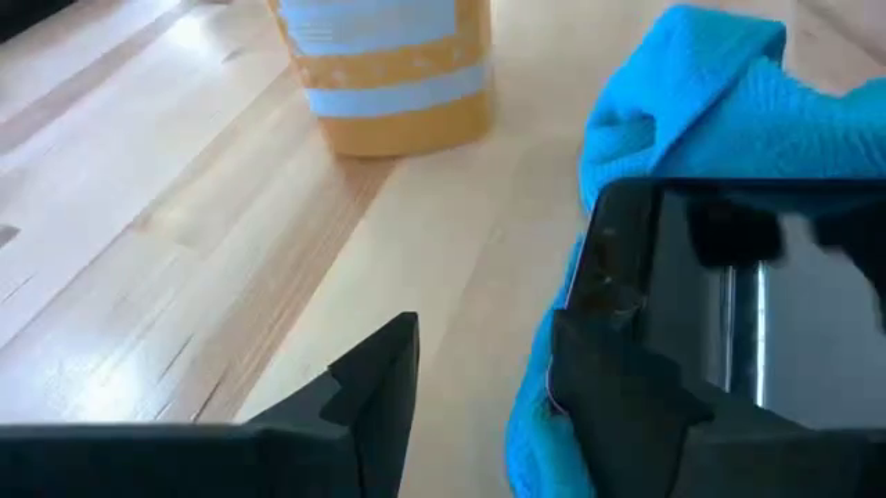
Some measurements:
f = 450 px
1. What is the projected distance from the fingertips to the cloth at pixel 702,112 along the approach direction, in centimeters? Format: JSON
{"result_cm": 4.1}
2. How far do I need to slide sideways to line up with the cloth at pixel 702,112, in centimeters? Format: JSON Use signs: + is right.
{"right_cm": 6.5}
